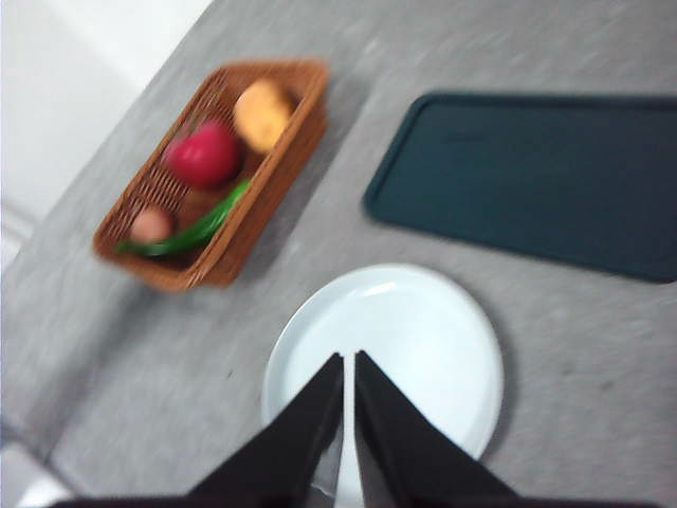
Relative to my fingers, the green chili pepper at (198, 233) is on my left.
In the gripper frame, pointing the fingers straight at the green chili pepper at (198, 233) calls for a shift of 15.6 cm left and 9.0 cm down.
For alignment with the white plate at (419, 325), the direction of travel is right.
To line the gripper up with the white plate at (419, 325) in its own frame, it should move 5.6 cm right and 11.5 cm down.
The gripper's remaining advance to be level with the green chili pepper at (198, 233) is 37.0 cm.
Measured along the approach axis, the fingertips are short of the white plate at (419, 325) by 22.0 cm.
